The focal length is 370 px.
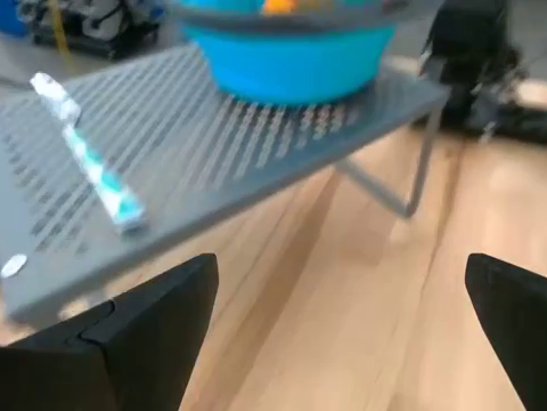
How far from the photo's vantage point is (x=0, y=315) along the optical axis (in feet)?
1.200

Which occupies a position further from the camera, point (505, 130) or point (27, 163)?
point (505, 130)

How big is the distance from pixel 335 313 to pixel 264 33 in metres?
0.233

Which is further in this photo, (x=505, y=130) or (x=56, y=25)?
(x=56, y=25)

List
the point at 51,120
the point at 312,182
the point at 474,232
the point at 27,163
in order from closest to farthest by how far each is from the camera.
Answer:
the point at 27,163 → the point at 51,120 → the point at 474,232 → the point at 312,182

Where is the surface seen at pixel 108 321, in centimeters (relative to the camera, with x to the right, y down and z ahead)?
(-2.9, 2.1, 6.9)

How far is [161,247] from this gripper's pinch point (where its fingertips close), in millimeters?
129

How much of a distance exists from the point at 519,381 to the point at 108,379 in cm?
8.6

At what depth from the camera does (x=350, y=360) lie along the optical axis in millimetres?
295

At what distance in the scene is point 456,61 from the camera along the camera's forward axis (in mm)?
448

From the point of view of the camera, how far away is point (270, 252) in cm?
38.1

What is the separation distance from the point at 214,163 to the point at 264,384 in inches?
6.98

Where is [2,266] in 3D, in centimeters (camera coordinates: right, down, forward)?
(-13.7, 3.1, 20.2)

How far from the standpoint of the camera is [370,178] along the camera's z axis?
0.437 metres

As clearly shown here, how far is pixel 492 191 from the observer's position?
405 millimetres

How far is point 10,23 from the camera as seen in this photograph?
10.173 ft

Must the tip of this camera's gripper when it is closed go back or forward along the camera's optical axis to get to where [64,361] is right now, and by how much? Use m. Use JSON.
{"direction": "back", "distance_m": 0.054}

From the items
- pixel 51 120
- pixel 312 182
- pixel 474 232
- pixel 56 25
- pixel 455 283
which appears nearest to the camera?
pixel 51 120

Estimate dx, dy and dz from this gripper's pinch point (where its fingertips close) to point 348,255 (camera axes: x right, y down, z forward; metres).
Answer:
(0.054, 0.030, 0.260)

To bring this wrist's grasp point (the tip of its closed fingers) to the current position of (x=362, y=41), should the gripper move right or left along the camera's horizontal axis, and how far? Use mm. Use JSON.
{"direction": "right", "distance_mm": 35}

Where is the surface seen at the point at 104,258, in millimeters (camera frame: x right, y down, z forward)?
(-86, 27, 198)

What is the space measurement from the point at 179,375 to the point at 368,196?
364 mm

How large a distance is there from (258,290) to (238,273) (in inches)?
1.13

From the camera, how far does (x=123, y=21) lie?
8.941 feet

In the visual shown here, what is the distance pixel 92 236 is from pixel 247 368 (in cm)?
16.6

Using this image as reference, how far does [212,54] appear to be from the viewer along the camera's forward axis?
0.257m

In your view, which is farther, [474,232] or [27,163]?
[474,232]
